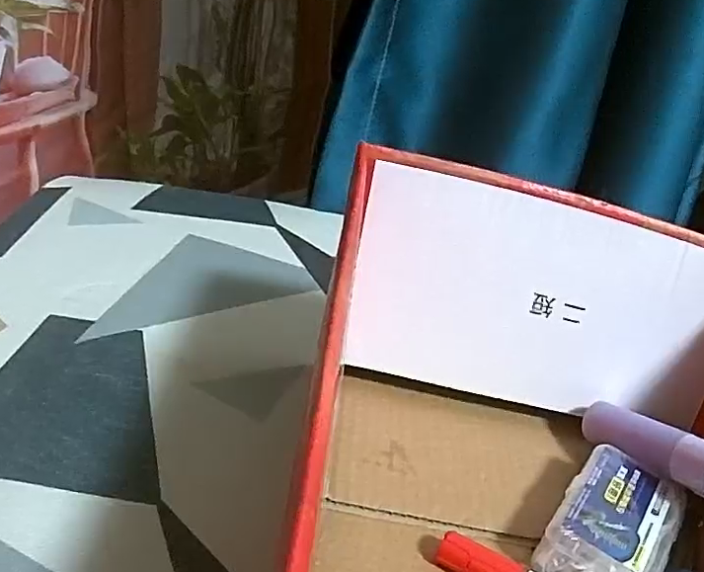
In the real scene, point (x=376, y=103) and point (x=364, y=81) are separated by 0.022 m, point to point.
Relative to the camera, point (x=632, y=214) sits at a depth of 0.358 m.
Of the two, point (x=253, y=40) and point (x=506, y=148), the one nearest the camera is point (x=506, y=148).
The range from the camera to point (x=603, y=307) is 0.370 m.
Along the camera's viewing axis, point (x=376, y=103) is 0.580 m out.
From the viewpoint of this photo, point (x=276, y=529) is 0.293 m away.
